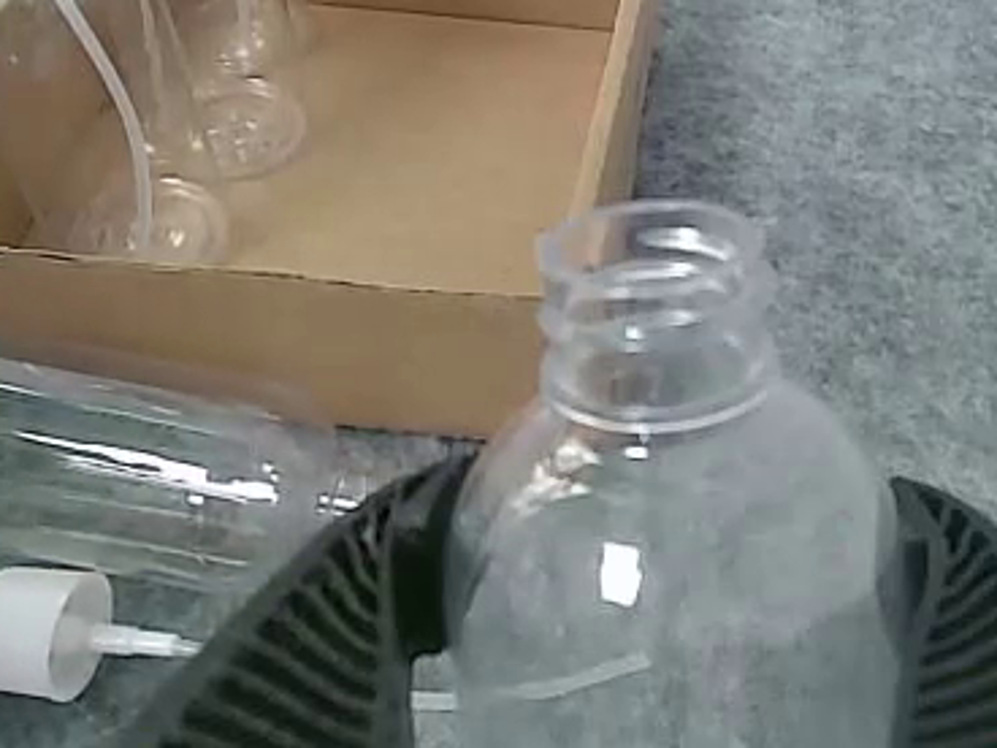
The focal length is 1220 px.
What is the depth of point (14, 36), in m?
0.244
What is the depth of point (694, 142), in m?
0.332
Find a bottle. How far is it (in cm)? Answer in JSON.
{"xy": [673, 540], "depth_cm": 11.2}
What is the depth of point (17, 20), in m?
0.243
